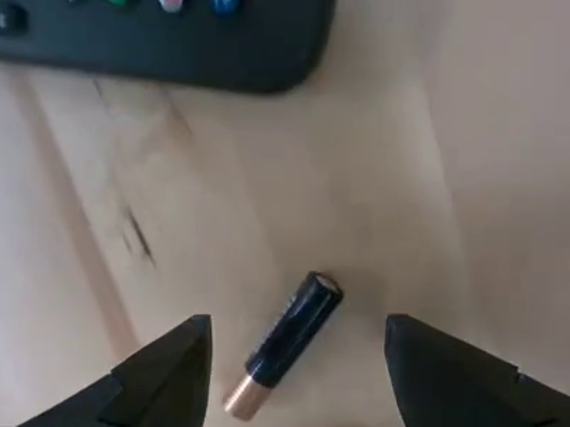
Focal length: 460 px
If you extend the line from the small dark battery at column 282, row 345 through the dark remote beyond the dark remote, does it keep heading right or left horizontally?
left
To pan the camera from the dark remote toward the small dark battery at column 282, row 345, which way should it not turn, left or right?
left
